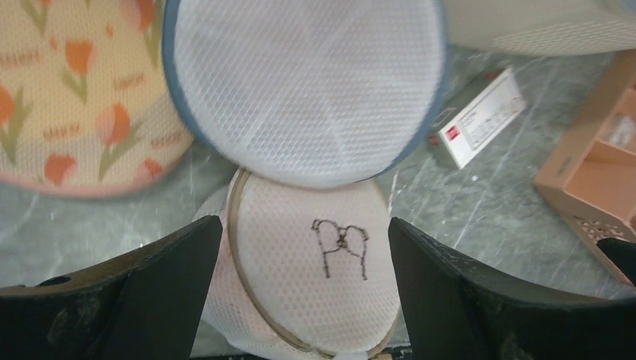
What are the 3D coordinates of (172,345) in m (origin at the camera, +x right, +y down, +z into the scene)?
(-0.045, 0.051, 0.100)

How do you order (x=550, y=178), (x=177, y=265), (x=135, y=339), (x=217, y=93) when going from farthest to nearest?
(x=550, y=178) > (x=217, y=93) > (x=177, y=265) > (x=135, y=339)

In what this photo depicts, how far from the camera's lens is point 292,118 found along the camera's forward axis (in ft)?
0.653

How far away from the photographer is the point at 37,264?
0.262 m

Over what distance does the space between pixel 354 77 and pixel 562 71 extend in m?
0.387

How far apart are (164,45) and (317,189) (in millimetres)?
127

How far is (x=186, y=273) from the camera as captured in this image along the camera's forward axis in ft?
0.360

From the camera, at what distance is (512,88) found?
356 millimetres

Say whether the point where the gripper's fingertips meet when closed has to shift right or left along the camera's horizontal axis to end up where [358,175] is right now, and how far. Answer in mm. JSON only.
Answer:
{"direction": "right", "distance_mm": 34}

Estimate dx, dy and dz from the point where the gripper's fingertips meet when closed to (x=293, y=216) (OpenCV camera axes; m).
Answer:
(-0.009, 0.004, 0.054)

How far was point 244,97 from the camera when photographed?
0.602 feet

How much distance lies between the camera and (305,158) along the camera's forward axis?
21.0cm

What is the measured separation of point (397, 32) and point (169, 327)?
18.1cm

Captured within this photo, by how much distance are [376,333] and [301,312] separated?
0.208ft

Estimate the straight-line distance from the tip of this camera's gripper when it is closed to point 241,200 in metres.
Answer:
0.061

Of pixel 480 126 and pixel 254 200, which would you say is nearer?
pixel 254 200

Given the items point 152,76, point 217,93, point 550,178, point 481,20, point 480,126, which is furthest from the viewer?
point 550,178

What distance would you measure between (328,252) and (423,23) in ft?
0.488

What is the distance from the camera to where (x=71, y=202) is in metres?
0.262

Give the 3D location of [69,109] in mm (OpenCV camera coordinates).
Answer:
(-168, -49, 217)

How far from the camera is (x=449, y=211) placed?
1.323ft

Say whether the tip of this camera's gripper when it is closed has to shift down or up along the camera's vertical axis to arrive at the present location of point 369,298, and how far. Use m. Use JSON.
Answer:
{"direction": "down", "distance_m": 0.063}

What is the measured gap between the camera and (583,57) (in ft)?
1.425

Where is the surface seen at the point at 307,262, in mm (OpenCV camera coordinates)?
(-6, 49, 197)

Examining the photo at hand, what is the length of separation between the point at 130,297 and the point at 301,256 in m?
0.125

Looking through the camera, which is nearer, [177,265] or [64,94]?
[177,265]
